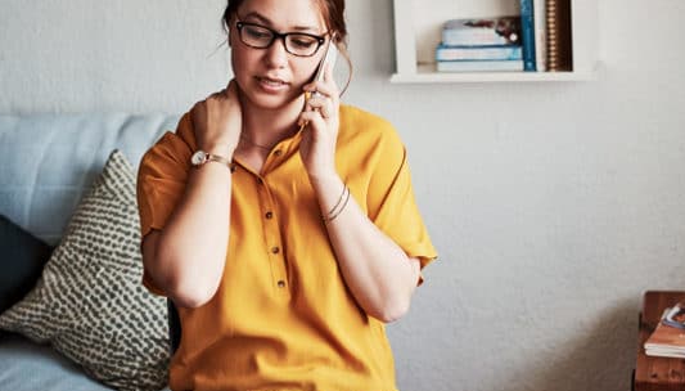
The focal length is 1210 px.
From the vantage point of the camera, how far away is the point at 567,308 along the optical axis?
2.90m

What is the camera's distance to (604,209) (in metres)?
2.82

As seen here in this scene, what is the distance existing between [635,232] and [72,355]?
1.30 meters

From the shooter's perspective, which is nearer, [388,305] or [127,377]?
[388,305]

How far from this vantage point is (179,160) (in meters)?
1.88

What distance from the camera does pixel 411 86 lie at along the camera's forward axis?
287 centimetres

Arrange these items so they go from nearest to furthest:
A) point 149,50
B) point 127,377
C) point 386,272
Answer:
1. point 386,272
2. point 127,377
3. point 149,50

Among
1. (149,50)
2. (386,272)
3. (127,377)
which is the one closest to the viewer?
(386,272)

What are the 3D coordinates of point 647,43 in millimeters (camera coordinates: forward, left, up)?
(2704, -675, 337)

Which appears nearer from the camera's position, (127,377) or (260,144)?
(260,144)

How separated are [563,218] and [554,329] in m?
0.28

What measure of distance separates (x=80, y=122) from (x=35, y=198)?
0.22 m

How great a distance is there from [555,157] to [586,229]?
0.18m

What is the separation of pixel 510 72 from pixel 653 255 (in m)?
0.54

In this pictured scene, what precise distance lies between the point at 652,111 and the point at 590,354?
0.60 metres

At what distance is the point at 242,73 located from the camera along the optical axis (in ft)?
5.89

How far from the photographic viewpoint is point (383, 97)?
114 inches

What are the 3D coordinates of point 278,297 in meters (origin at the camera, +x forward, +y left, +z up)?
(1.80, 0.10, -0.15)

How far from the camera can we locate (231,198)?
6.09 feet

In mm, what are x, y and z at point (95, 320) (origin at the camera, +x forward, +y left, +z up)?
(2548, 524, -266)

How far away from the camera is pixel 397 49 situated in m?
2.78

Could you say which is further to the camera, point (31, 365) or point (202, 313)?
point (31, 365)

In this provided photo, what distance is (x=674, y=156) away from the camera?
2.74 meters
